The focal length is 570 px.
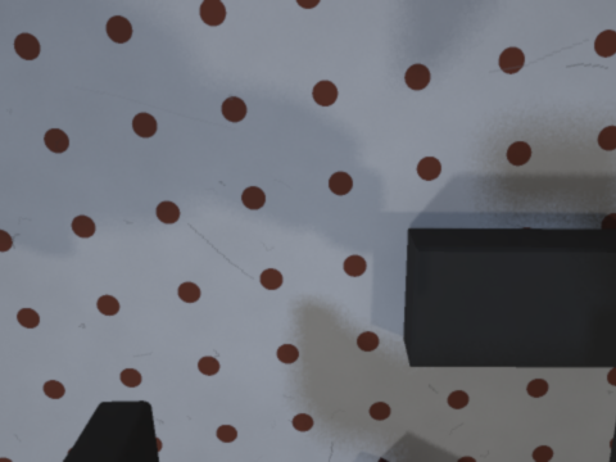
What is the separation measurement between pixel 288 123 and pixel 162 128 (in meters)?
0.040

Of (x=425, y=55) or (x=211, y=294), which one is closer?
(x=425, y=55)

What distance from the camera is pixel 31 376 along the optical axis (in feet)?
0.691

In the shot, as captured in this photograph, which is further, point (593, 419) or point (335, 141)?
point (593, 419)

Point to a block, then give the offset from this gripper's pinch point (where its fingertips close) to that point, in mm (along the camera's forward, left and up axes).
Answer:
(530, 297), offset (61, -52, 22)

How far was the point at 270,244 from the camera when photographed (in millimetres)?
192

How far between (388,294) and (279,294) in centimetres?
3.7

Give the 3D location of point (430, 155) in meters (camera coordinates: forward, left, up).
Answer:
(0.180, -0.039, 0.024)

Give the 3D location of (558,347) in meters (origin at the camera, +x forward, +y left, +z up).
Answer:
(0.174, -0.078, -0.036)

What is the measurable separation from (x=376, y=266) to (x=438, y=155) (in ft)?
0.138

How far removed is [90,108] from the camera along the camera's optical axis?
7.15 inches

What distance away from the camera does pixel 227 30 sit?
173 millimetres

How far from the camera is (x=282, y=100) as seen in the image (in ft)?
0.583

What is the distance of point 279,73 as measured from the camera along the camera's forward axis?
0.575 feet

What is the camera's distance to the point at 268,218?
0.189 meters

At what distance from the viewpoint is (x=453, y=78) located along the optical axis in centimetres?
17.3

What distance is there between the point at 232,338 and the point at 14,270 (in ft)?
0.253
